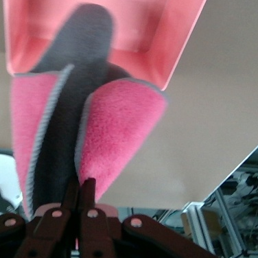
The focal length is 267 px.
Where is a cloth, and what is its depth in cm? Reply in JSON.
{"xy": [119, 123], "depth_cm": 17.5}
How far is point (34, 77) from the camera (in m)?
0.183
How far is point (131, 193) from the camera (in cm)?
84.4
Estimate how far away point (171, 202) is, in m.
0.901
